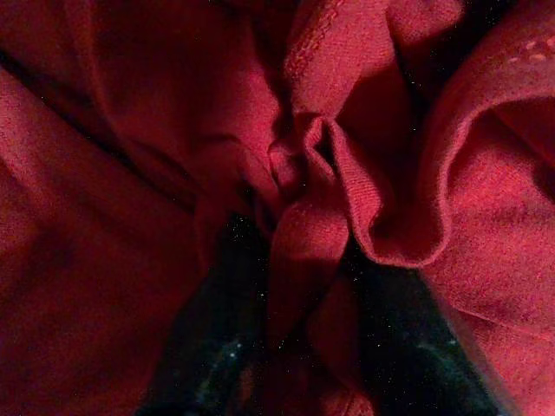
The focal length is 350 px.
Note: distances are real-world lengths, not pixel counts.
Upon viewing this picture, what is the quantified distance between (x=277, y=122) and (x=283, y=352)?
49 millimetres

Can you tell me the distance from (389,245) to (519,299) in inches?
1.50

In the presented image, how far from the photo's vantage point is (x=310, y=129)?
63mm

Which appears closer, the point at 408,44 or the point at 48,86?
the point at 408,44

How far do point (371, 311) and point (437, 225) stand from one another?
1.9 cm

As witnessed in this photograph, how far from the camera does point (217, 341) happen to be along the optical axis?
5.7cm

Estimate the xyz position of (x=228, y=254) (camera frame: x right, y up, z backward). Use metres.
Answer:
(-0.009, -0.010, -0.069)

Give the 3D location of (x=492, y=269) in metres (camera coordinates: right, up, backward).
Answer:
(0.048, -0.015, -0.077)

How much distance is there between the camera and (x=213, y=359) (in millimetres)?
55

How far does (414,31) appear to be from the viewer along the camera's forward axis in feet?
0.226

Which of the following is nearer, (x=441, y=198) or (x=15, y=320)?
(x=441, y=198)

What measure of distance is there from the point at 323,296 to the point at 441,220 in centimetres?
2.7

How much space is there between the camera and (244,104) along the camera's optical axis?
0.070 metres

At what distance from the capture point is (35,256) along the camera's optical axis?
10.0 centimetres

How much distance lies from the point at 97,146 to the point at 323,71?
2.63 inches

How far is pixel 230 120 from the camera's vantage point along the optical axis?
70 millimetres

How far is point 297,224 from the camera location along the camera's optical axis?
6.6cm

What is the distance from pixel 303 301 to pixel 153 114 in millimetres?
53

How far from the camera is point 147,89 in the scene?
0.263 feet

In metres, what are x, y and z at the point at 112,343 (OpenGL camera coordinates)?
(-0.044, -0.038, -0.094)

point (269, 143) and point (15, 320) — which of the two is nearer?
point (269, 143)
